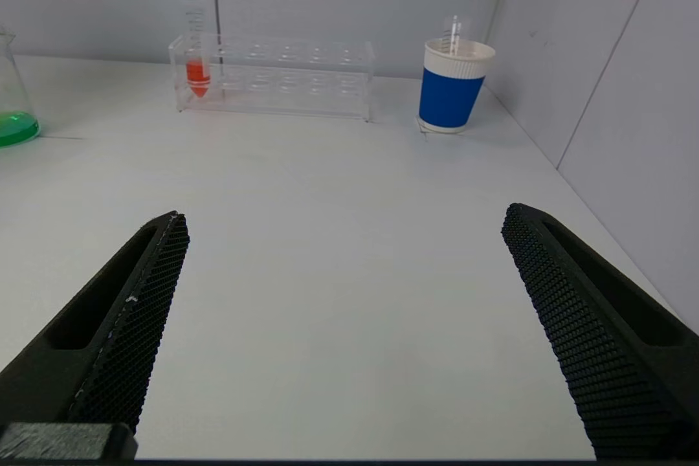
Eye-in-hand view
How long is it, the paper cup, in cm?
10.7 cm
